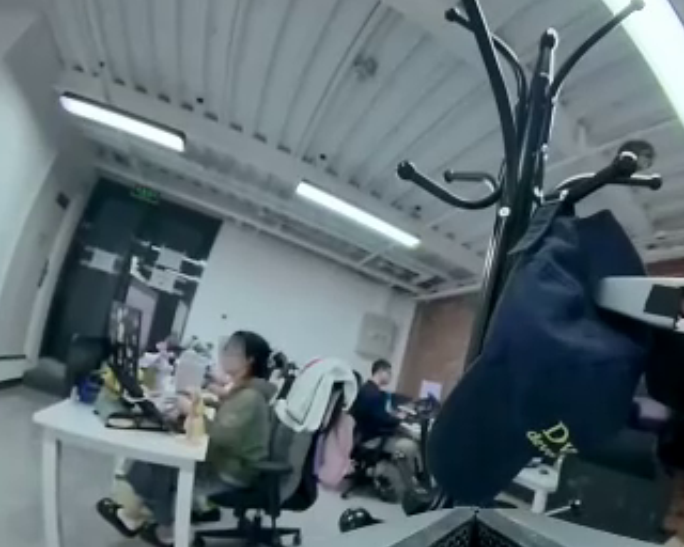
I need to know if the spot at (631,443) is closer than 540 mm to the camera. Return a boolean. False
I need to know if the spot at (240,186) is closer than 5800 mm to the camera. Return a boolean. True
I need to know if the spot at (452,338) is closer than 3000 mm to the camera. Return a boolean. False
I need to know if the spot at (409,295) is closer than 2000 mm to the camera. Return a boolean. False
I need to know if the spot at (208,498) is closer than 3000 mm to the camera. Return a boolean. True
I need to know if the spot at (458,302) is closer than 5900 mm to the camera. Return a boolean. True
